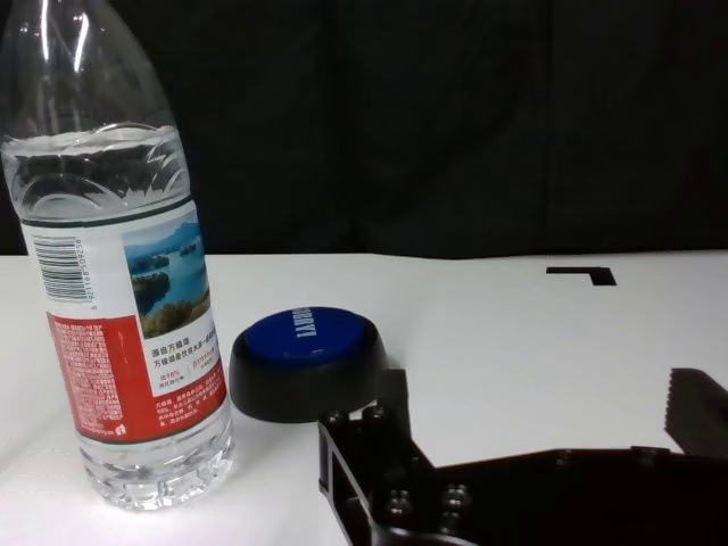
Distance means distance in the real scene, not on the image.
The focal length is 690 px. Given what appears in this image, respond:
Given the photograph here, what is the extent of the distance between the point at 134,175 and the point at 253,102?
1.163ft

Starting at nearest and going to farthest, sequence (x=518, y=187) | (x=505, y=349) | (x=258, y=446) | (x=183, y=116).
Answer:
1. (x=258, y=446)
2. (x=505, y=349)
3. (x=518, y=187)
4. (x=183, y=116)

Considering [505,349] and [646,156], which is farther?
[646,156]

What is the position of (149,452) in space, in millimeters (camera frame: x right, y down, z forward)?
(-89, 67, 274)

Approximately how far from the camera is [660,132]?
509mm

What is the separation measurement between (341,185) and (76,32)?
38.2cm

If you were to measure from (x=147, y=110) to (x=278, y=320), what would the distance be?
0.16 metres

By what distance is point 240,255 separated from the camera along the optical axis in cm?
63.8

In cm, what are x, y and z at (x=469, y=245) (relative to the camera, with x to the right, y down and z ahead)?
(7.9, -3.1, 57.3)

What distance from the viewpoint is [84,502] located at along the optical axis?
29.6cm

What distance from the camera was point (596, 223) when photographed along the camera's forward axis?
0.55 metres

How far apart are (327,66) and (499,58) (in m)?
0.14

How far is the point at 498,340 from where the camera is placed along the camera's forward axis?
421 mm

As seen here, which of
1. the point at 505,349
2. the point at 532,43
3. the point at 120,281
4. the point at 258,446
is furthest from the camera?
the point at 532,43

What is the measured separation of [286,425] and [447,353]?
11.5 centimetres

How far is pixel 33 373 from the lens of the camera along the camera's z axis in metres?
0.42

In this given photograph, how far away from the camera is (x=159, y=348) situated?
26.2cm

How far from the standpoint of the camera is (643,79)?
19.46 inches

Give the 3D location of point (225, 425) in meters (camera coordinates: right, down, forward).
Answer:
(-0.064, 0.062, 0.298)

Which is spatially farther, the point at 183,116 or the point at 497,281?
the point at 183,116

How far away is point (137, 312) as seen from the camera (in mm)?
255

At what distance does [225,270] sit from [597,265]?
31.0 centimetres

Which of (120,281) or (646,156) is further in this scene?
(646,156)
